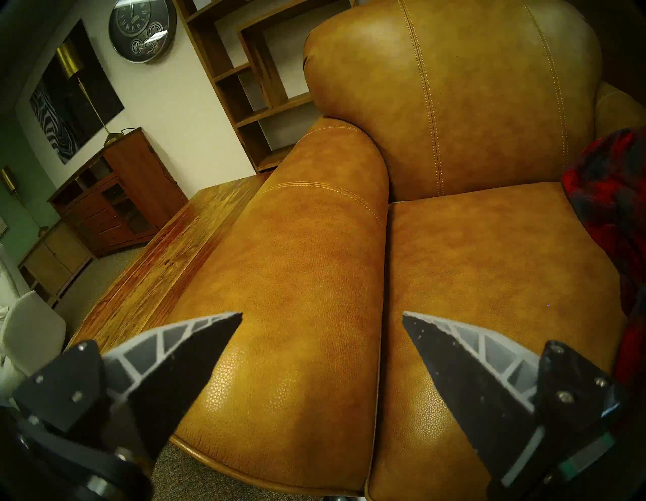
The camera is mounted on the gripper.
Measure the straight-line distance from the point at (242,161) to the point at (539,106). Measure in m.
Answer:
roughly 1.820 m
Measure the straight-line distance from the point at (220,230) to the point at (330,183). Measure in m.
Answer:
roughly 0.575 m
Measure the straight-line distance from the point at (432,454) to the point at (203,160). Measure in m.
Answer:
roughly 2.199 m
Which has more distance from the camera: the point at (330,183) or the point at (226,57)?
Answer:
It's the point at (226,57).
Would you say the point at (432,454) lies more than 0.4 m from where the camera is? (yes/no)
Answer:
no
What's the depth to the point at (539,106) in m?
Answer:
I'd say 0.393 m.
